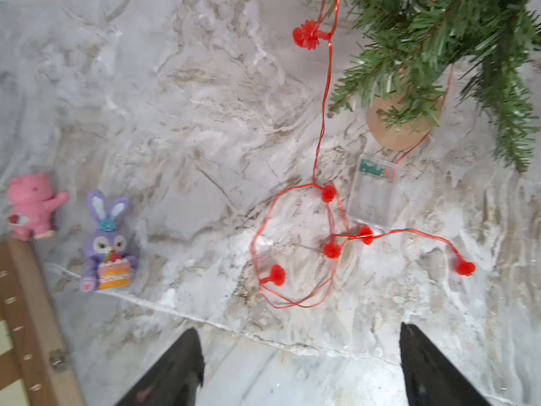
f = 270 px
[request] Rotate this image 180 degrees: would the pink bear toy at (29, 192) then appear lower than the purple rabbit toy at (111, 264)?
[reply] yes
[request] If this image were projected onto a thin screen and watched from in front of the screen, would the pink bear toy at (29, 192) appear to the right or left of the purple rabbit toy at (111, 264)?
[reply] left
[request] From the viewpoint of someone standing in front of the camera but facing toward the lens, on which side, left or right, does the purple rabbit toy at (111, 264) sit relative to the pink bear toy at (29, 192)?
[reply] left
